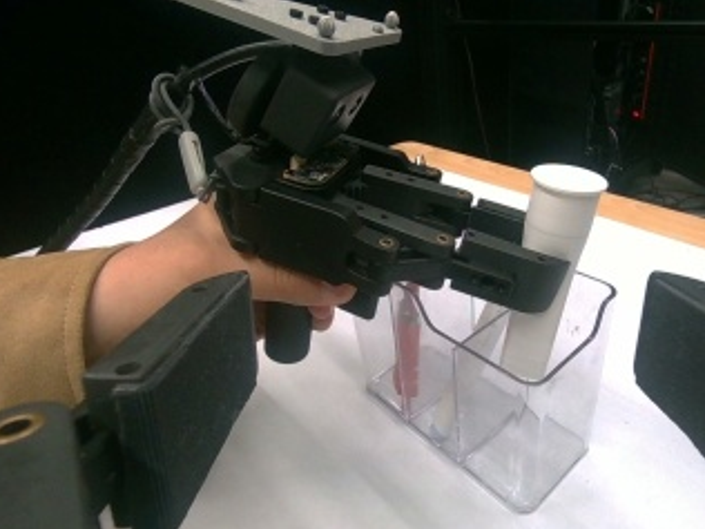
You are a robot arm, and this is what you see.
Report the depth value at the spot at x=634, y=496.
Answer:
around 22.0cm
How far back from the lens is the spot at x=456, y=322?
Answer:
around 28.0cm
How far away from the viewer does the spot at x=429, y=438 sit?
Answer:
around 26.4cm
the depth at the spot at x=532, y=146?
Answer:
around 167.2cm
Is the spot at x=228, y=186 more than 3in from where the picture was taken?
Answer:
yes
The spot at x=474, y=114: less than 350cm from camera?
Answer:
yes
